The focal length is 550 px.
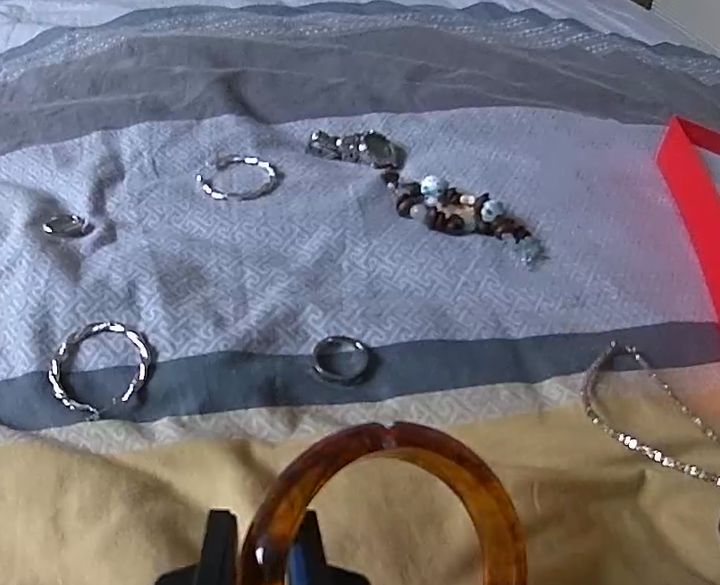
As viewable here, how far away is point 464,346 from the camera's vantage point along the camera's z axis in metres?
0.216

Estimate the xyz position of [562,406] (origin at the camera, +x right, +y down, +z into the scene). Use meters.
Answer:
(0.080, 0.041, 0.200)

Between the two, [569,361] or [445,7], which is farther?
[445,7]

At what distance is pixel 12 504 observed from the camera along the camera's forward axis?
14.5 cm

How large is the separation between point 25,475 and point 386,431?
124mm

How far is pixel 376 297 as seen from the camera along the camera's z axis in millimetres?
232

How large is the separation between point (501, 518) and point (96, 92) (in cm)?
37.1

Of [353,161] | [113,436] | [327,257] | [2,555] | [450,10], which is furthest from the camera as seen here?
[450,10]

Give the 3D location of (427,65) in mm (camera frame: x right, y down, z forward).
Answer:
(57, -176, 399)

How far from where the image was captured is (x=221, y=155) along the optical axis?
0.964ft

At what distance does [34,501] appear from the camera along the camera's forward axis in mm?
147

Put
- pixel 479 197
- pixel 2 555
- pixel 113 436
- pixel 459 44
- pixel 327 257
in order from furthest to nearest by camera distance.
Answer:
1. pixel 459 44
2. pixel 479 197
3. pixel 327 257
4. pixel 113 436
5. pixel 2 555

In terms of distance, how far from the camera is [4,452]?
0.517 ft

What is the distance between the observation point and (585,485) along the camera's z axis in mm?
177

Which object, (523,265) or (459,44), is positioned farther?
(459,44)

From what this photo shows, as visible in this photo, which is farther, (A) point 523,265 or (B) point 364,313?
(A) point 523,265

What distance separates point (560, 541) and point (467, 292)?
115 millimetres

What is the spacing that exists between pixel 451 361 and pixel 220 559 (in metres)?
0.136

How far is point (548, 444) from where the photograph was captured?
18.8cm

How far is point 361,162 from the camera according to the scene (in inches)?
11.88

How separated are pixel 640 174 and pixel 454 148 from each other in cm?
13.0

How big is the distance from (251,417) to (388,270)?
9.6 cm

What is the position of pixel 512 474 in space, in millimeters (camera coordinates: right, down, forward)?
(55, 61, 178)
